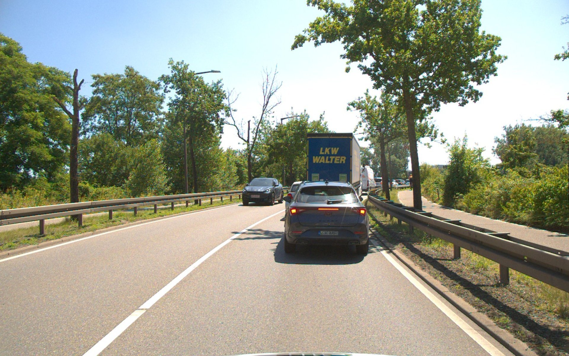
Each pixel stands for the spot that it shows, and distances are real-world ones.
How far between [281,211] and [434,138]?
9885 millimetres

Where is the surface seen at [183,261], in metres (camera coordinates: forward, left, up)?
(8.71, 1.92, -1.49)

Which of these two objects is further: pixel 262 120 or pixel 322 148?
pixel 262 120

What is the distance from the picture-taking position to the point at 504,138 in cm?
2822

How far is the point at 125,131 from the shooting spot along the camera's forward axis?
50062 mm

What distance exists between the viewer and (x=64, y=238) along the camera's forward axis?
1137 cm

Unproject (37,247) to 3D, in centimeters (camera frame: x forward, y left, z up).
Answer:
(1007, 530, -146)

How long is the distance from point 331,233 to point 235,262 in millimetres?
1843

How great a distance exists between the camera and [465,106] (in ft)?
47.4

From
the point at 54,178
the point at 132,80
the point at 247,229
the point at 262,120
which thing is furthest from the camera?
the point at 132,80

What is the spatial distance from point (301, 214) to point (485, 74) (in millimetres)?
8907

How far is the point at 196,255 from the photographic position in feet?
30.9

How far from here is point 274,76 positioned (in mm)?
38888

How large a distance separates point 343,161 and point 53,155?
19027 mm

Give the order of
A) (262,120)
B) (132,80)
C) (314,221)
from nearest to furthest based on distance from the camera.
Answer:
(314,221)
(262,120)
(132,80)

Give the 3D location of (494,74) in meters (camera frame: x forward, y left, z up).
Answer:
(15.64, -6.71, 3.13)

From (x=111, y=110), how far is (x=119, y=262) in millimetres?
45244

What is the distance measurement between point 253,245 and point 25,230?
6.72 metres

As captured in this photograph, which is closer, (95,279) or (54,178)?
(95,279)

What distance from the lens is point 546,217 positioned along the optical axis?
41.5 feet

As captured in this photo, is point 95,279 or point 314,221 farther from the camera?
point 314,221

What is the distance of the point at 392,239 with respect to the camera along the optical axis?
37.0 ft

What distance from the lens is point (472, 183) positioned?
22.0 meters
